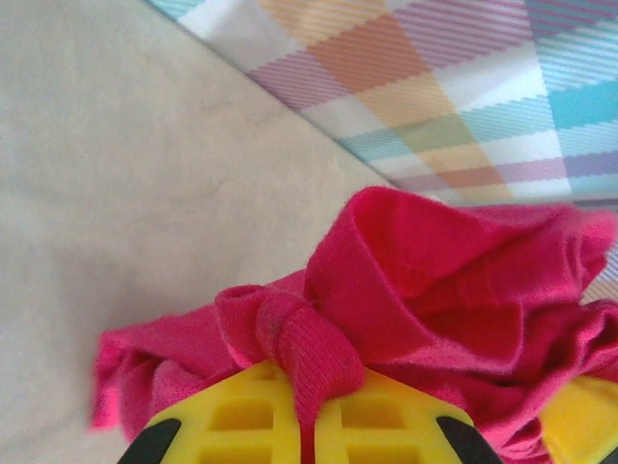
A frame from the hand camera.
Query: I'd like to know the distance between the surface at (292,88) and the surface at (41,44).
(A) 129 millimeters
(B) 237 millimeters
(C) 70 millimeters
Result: (B) 237 millimeters
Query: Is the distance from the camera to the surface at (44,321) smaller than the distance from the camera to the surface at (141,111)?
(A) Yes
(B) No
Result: (A) Yes
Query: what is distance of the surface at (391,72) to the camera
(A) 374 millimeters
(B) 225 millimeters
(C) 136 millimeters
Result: (A) 374 millimeters
